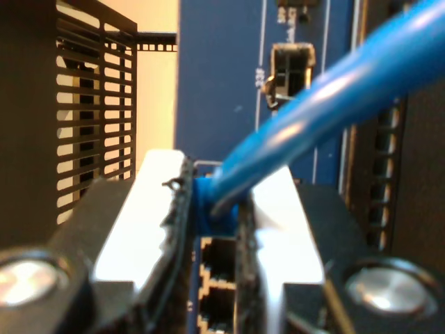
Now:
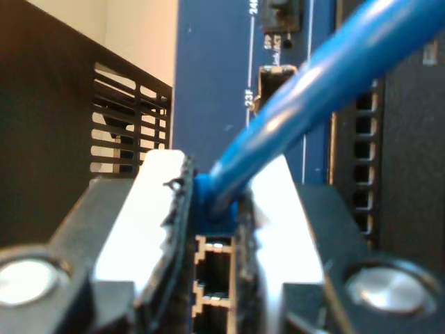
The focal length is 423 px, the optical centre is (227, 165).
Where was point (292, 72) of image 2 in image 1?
[308, 50]
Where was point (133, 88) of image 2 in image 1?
[97, 26]
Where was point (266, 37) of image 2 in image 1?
[280, 9]
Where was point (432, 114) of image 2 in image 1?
out of view
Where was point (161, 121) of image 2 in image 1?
[127, 61]
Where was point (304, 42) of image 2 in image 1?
[321, 18]
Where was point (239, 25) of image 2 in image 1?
out of view
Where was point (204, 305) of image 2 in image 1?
[210, 288]
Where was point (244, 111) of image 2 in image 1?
[254, 92]
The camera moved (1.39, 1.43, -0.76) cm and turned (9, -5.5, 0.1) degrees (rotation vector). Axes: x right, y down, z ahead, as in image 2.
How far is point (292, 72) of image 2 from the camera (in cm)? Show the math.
Same point in image 1: (308, 50)
Lens distortion: small
Without the rotation = (308, 50) rotated by (-9, 5.5, -0.1) degrees = (348, 117)
Disparity in x = 348 - 292 = 56 px
Pixels from centre = 348 - 227 = 121 px
Depth = (focal length · move right - pixels from centre · move ahead) / disparity = (423 · 1.39 - 121 · (-0.76)) / 56 = (587.97 - (-91.96)) / 56 = 679.93 / 56 = 12.1 cm
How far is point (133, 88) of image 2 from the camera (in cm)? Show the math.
Same point in image 1: (97, 26)
Lens distortion: small
Without the rotation = (97, 26) rotated by (-9, 5.5, -0.1) degrees = (144, 99)
Disparity in x = 144 - 133 = 11 px
Pixels from centre = 144 - 227 = -83 px
Depth = (focal length · move right - pixels from centre · move ahead) / disparity = (423 · 1.39 - (-83) · (-0.76)) / 11 = (587.97 - 63.08) / 11 = 524.89 / 11 = 47.7 cm
